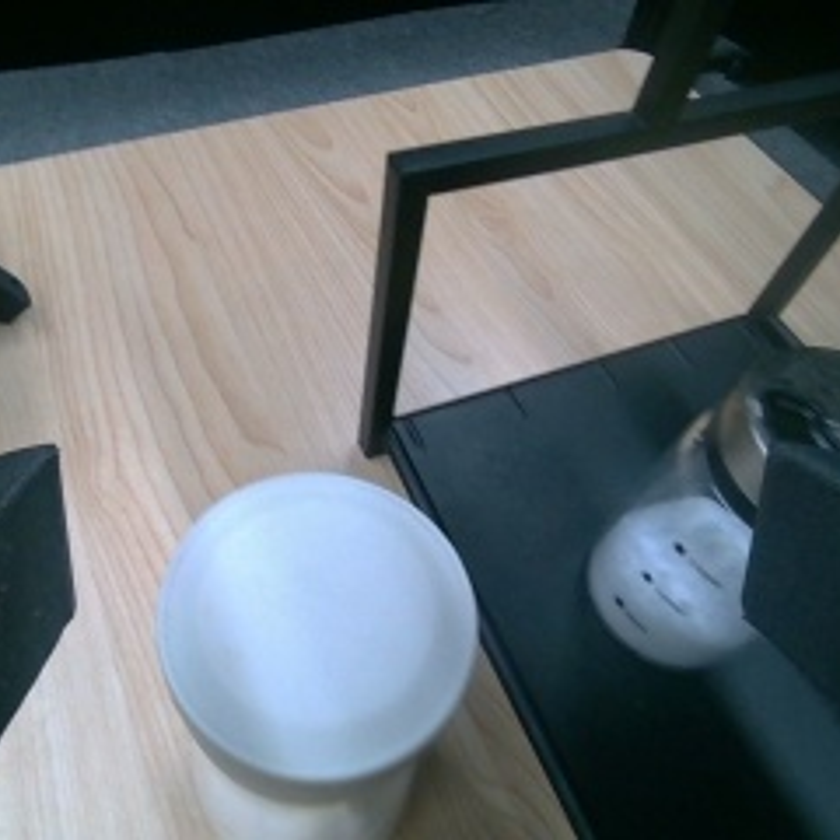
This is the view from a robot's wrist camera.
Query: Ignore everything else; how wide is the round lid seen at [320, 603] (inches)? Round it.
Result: Close to 2 in.
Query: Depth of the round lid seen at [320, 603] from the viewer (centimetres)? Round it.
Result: The round lid seen at [320, 603] sits about 13 cm away.
